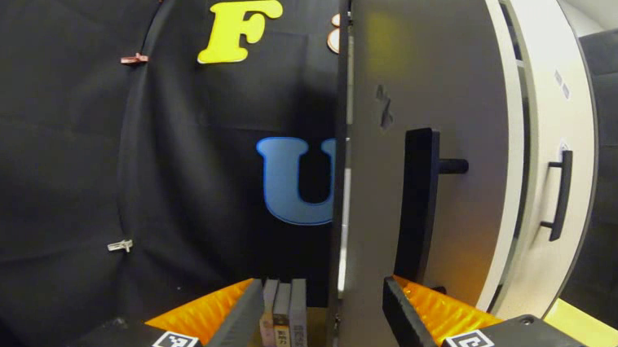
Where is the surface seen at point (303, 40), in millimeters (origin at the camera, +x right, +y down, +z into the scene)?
(-26, -546, 832)

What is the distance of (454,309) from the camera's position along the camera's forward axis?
0.093 metres

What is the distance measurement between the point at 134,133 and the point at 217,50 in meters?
0.445

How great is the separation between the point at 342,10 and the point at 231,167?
25.59 inches

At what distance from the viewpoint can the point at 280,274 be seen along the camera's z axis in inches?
34.57

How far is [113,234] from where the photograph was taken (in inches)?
25.94

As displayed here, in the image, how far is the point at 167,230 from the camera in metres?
0.811

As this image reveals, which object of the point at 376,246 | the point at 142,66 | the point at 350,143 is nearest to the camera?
the point at 376,246

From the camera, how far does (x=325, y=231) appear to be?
879mm

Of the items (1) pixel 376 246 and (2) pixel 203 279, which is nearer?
(1) pixel 376 246

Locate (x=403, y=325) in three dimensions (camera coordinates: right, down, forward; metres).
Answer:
(0.043, 0.083, 0.098)

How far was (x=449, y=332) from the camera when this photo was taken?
0.250 feet

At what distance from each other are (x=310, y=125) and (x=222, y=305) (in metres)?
0.784

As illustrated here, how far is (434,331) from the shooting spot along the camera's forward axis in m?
0.080

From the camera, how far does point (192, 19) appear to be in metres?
0.780

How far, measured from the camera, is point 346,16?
13.29 inches

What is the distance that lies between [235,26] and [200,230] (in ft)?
2.785

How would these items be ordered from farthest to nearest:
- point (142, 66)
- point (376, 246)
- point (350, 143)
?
point (142, 66)
point (350, 143)
point (376, 246)

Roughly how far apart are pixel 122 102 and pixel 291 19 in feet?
2.302

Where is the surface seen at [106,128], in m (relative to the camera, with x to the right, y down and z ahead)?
(-0.654, -0.151, 0.638)

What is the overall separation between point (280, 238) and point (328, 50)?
772mm

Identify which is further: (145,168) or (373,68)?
(145,168)

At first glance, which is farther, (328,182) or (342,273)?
(328,182)
